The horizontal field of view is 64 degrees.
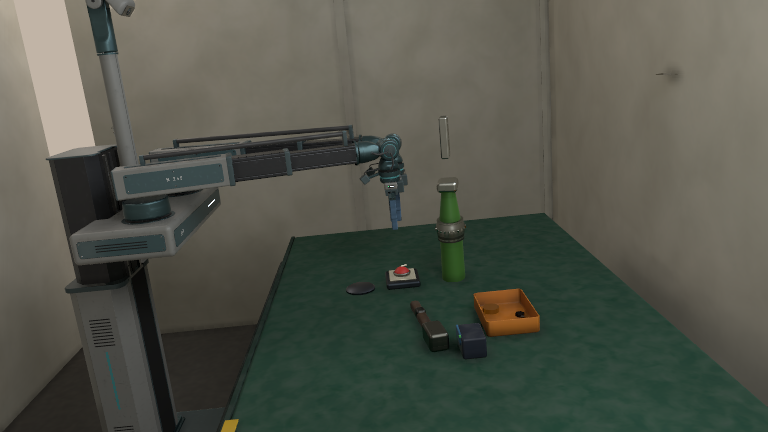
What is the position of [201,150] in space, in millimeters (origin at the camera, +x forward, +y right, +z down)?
(1796, -529, -190)

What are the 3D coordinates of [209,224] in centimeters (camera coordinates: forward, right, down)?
(358.0, -100.8, 4.9)

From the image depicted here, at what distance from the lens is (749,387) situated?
1.810 meters

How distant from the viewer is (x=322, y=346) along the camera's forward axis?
64.94 inches

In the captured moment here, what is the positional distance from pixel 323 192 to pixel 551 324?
210.8cm

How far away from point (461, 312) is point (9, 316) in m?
2.366

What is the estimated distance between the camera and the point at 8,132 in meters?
3.124

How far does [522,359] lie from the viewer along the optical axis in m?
1.486

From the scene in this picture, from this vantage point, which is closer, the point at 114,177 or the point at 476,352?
the point at 476,352

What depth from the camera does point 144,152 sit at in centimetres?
346.0

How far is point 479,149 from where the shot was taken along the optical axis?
3.527 meters

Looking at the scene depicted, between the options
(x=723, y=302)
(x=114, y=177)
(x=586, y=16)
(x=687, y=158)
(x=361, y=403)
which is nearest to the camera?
(x=361, y=403)

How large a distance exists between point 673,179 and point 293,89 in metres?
2.038

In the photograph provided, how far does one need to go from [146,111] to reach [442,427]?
2768 millimetres

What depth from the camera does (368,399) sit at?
1.377m

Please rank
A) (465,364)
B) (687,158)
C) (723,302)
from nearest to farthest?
(465,364) → (723,302) → (687,158)

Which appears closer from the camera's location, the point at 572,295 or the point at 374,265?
the point at 572,295

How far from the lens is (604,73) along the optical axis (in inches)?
104.81

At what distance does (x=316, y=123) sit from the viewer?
3.455 meters

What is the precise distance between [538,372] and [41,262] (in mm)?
2890

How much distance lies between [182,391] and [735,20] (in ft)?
9.043

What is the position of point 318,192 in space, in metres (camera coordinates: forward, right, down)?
(3.556, -0.376, -0.135)

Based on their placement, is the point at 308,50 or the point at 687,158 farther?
the point at 308,50
